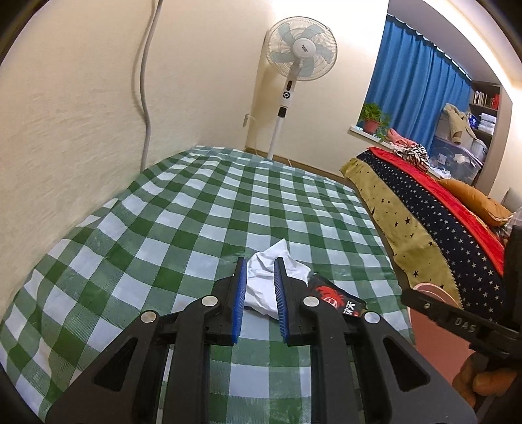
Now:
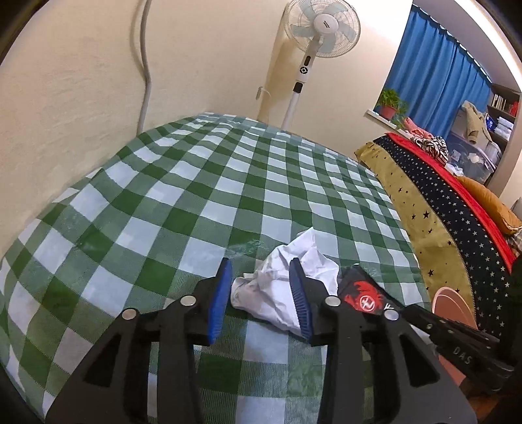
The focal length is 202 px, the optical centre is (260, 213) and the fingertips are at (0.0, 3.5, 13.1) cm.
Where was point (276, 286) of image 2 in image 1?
[255, 281]
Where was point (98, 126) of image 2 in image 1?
[110, 164]
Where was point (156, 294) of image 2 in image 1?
[170, 292]
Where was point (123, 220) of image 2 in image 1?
[140, 240]
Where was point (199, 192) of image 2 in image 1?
[197, 217]
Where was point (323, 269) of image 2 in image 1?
[296, 271]
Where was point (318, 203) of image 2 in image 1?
[295, 220]
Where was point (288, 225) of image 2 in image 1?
[268, 239]
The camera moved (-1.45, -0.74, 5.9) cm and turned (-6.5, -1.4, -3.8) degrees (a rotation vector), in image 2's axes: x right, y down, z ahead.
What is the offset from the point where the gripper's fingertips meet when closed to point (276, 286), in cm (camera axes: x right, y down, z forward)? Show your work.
Same point in image 1: (255, 281)
Lens distortion: small
With the camera's turn undone = (255, 281) rotated by (6.5, 1.4, 3.8) degrees = (256, 256)
Disparity in y = 256 - 286 = -30 px
Pixels from centre = 256 - 213 = 43 px
Depth = (focal length * move down - pixels from centre * move ahead) / disparity = (202 * (-0.74) - 43 * 5.9) / (-30) = (-149.48 - 253.7) / (-30) = -403.18 / (-30) = 13.4 cm
Right of the camera ~ 1.1 cm
Down from the camera ~ 5.1 cm
From the fingertips = (right, down, depth) - fingertips = (1.1, 5.1, 13.4) - (0.0, 3.5, 13.1) = (1.1, 1.6, 0.3) cm
Between the fingers? maybe
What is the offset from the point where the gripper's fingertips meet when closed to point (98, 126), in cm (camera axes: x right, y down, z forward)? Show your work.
Same point in image 1: (110, 164)
Lens distortion: too large to triangulate
Depth ~ 16.7 cm
Right of the camera ~ -19.7 cm
Down from the camera ~ -10.6 cm
From the fingertips = (right, down, depth) - fingertips = (-19.7, -10.6, 16.7) - (0.0, 3.5, 13.1) = (-19.7, -14.1, 3.6) cm
Between the fingers? no
